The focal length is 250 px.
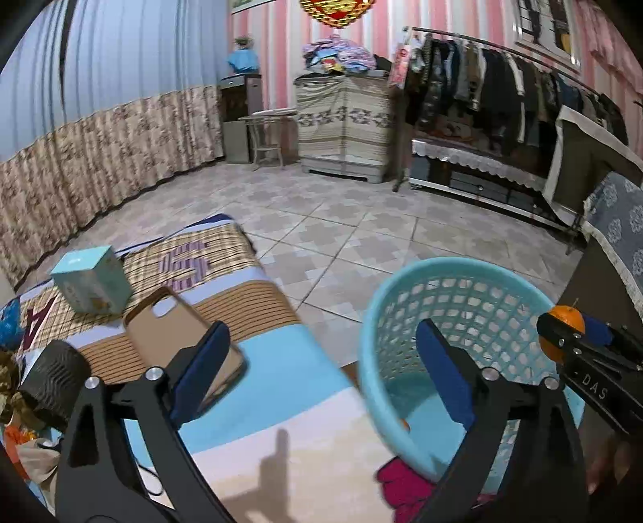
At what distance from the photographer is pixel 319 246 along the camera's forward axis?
119.9 cm

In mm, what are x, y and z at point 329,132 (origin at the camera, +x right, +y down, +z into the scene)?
(68, -995, 1824)

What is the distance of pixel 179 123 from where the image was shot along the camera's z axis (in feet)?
6.655

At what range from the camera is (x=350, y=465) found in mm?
118

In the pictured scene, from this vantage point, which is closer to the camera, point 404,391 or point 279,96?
point 404,391

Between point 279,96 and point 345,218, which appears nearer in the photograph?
point 345,218

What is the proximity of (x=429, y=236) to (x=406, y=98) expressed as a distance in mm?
1201

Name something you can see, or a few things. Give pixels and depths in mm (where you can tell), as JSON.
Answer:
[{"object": "phone case", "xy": [169, 334], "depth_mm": 198}, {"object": "striped bed cover", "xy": [257, 306], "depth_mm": 235}, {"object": "small box", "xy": [91, 284]}]

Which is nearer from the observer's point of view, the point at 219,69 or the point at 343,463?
the point at 343,463

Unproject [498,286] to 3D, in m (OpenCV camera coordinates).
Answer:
(0.219, 0.038, 0.249)

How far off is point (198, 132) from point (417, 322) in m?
2.871

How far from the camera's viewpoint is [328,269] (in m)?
1.056

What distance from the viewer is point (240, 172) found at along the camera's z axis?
7.427 ft

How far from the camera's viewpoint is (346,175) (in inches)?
78.33

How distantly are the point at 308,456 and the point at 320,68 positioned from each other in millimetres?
2126

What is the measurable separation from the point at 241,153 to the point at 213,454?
9.286ft

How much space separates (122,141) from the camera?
1.559 meters

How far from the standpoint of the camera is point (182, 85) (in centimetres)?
183.0
